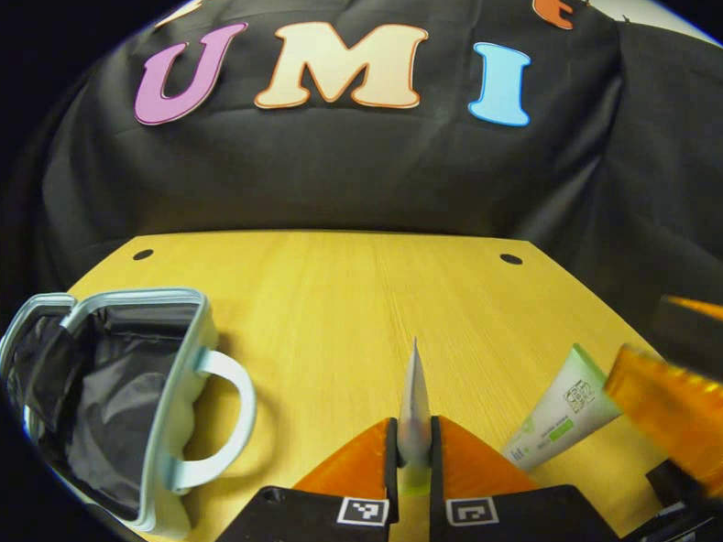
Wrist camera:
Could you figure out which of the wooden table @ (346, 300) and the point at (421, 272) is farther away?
point at (421, 272)
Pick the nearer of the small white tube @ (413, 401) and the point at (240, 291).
small white tube @ (413, 401)
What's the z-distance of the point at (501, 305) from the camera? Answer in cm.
41.5
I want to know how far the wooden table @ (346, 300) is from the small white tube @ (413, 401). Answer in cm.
30.3
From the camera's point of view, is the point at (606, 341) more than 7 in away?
Yes.
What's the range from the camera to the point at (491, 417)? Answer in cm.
22.8
